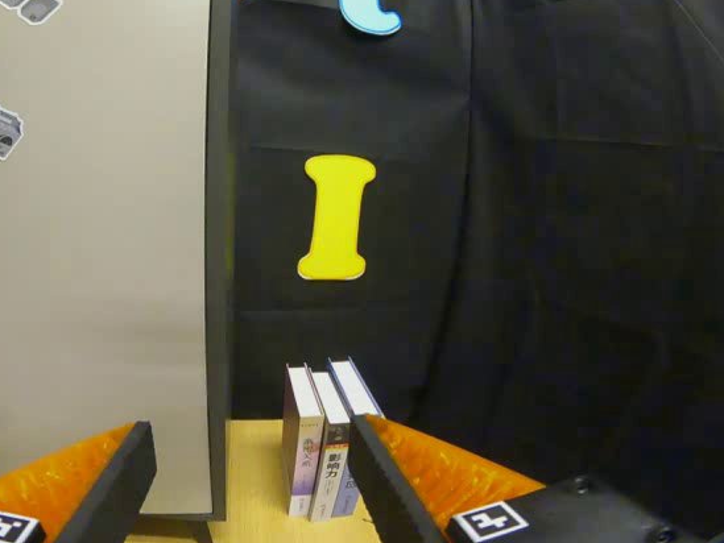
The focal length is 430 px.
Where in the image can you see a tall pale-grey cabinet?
[82,187]

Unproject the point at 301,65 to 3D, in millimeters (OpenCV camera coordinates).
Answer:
(-110, -519, 832)

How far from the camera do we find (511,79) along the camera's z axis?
85.0 centimetres

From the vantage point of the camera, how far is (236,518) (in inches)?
20.60

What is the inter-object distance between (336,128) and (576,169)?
0.54m

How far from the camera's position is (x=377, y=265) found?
1029 mm

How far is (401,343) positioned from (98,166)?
37.85 inches

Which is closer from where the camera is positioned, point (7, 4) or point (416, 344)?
point (7, 4)

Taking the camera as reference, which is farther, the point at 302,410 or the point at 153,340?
the point at 302,410

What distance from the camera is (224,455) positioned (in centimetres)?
37.8

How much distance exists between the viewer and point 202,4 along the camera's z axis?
9.51 inches

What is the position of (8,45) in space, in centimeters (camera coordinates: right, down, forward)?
(-25.3, -19.6, 18.9)

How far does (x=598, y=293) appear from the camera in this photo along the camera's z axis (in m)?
0.73

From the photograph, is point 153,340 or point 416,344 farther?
point 416,344

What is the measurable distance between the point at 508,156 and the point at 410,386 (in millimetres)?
730

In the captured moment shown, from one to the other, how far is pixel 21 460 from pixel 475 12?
134.6cm

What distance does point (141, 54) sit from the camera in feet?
0.78

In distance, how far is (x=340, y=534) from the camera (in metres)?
0.53
